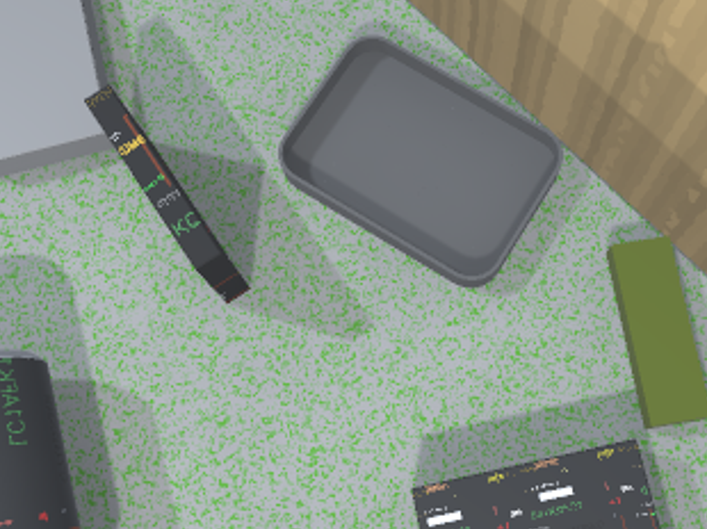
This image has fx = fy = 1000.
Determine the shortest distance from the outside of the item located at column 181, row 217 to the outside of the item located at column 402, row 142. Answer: around 1.8 inches
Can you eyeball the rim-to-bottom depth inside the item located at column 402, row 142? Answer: around 0.6 inches
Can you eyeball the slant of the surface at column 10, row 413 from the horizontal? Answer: around 49°
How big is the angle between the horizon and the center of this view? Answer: around 75°
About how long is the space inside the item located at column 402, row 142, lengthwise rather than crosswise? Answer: around 4.8 inches
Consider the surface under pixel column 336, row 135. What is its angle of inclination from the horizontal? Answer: around 0°
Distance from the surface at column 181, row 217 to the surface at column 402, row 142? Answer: around 5.2 inches
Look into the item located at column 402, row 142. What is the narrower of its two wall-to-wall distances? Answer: around 3.3 inches
